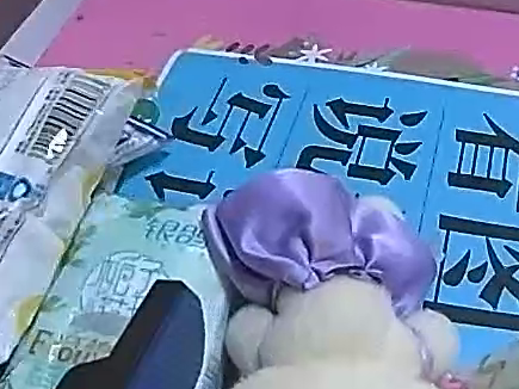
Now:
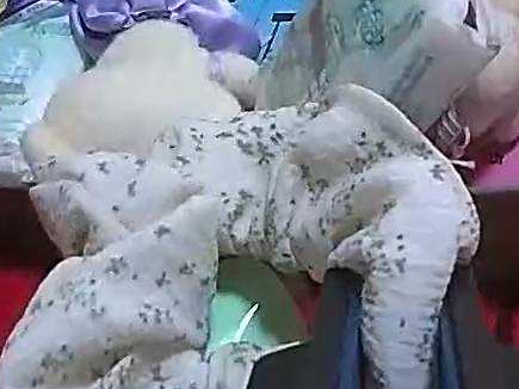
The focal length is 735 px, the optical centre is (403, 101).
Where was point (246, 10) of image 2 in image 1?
[406, 205]
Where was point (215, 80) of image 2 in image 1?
[428, 380]
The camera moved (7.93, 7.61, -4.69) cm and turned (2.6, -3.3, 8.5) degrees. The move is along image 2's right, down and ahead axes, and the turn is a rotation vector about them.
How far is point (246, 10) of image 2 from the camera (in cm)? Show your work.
Same point in image 1: (406, 205)
Lens distortion: small
Corrected for the turn = (406, 205) rotated by (-2.6, 3.3, -8.5) degrees = (466, 235)
Disparity in y = 235 − 10 = 225 px
Pixels from centre = 235 − 101 = 134 px
Depth = (focal length × move down − pixels from centre × move ahead) ÷ disparity = (735 × 7.61 − 134 × (-4.69)) ÷ 225 = (5593.35 − (-628.46)) ÷ 225 = 6221.81 ÷ 225 = 27.7 cm
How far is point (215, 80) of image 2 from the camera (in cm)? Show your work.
Same point in image 1: (428, 380)
Lens distortion: too large to triangulate
Estimated depth ≈ 20.3 cm
